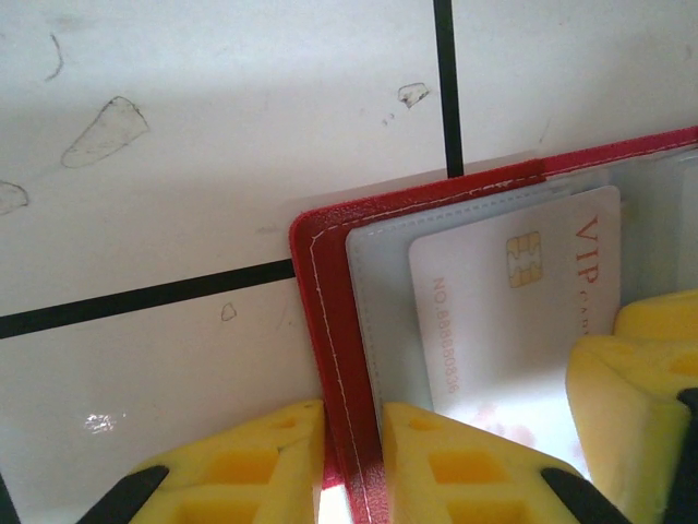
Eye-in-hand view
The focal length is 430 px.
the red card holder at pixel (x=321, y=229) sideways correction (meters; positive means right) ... -0.006
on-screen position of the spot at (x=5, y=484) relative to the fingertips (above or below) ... below
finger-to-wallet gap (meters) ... 0.039
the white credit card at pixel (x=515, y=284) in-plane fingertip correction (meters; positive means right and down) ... (0.035, -0.027)
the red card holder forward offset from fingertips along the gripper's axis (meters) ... 0.010
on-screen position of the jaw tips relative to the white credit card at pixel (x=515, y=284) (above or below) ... below
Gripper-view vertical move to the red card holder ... up
